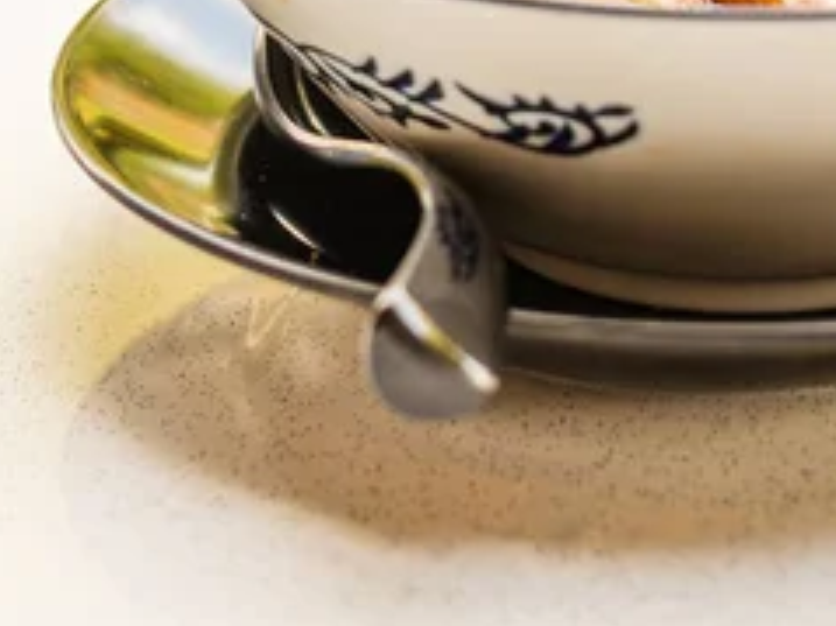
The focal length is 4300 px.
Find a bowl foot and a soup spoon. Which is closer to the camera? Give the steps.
Bowl foot: pixel (757, 288), depth ≈ 73.4 cm
Soup spoon: pixel (428, 278), depth ≈ 66.6 cm
Comparison: 66.6 < 73.4
Closer: soup spoon
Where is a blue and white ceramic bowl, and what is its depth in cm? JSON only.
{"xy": [750, 85], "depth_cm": 68.9}
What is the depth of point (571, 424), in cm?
73.8
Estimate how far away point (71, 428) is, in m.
0.740
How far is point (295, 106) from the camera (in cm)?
79.4
